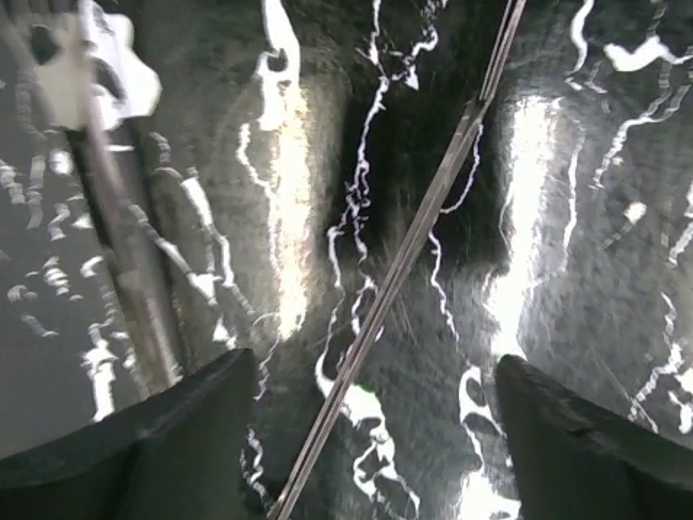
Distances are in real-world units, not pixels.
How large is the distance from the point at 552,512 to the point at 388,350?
0.381 ft

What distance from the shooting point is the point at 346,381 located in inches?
8.48

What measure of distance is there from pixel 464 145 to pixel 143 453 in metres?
0.14

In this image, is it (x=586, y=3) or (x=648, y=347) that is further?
(x=648, y=347)

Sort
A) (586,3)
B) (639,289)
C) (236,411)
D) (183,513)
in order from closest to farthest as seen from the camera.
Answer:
(183,513), (236,411), (586,3), (639,289)

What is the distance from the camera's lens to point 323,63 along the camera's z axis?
179mm

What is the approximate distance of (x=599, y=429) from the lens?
90 mm

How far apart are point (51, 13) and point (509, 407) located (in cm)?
17.9

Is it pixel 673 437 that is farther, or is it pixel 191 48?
pixel 673 437

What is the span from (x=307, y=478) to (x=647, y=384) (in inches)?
5.51

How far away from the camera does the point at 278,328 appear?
0.694 ft

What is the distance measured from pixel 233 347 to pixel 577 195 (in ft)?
0.44

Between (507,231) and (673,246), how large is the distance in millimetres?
56

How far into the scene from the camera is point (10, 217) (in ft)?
0.69

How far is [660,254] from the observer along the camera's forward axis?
184 mm

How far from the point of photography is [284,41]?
0.586ft

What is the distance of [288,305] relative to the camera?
0.21 m

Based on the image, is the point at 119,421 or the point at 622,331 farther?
the point at 622,331

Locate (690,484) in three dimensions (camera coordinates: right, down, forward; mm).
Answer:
(40, 26, 62)

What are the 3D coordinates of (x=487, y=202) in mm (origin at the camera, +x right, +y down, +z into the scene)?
(47, -19, 186)

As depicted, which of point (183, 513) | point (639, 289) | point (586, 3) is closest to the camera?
point (183, 513)

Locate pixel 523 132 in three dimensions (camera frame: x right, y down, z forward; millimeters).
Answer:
(56, -40, 178)

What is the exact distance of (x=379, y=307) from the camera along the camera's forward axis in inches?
8.01
